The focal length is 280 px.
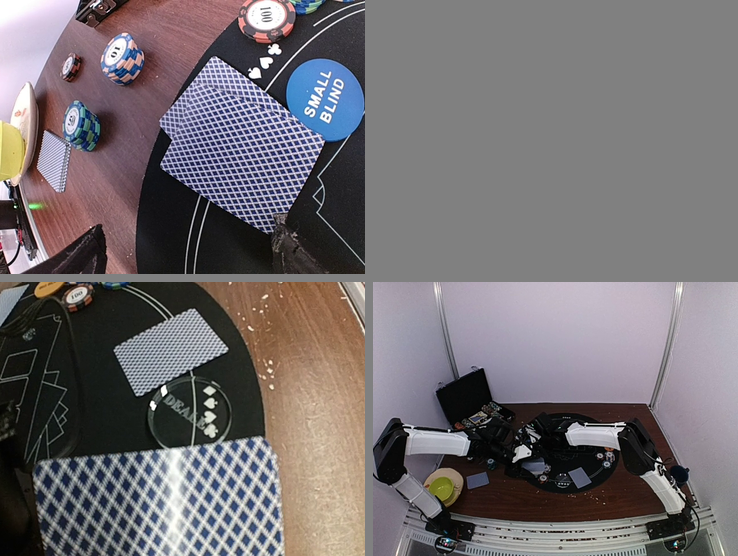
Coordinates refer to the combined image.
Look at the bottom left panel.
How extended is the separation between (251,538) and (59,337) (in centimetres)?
27.7

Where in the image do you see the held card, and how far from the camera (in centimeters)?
[164, 531], 5.8 centimeters

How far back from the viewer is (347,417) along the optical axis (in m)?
0.189

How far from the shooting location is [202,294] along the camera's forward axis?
0.258 metres

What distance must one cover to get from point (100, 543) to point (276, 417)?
170 millimetres

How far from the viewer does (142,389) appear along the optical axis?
22.1 cm

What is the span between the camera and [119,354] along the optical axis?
241 millimetres

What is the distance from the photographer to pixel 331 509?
16.5cm

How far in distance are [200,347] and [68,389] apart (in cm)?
12.2

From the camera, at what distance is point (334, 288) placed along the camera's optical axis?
0.244 m

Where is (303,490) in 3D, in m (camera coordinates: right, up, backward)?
(0.082, -0.048, -0.174)

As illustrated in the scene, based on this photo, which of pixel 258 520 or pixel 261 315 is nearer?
pixel 258 520

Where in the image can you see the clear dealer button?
[189, 411]

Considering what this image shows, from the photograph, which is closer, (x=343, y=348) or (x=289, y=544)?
(x=289, y=544)

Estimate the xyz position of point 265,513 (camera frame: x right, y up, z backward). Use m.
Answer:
(0.020, -0.023, -0.062)

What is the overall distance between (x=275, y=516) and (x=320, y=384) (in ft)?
0.568

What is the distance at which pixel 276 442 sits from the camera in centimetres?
19.1

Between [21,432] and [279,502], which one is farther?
[21,432]

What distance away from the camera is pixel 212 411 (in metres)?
0.200
